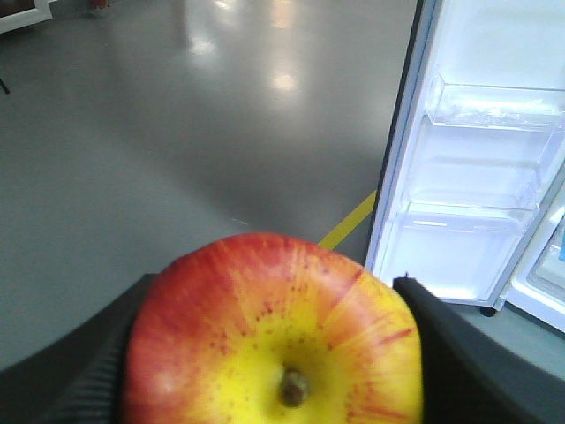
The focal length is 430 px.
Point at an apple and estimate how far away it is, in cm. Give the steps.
Position in the image: (274, 335)
Edge pixels: (132, 328), (417, 328)
Span in pixels = 417 - 132 = 285 px
Actual span ≈ 6.0 cm
Distance from the camera = focal length · actual span / span in pixels = 430 · 6.0 / 285 = 9.1 cm
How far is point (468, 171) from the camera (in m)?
0.98
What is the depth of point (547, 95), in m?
0.85
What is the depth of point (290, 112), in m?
2.23
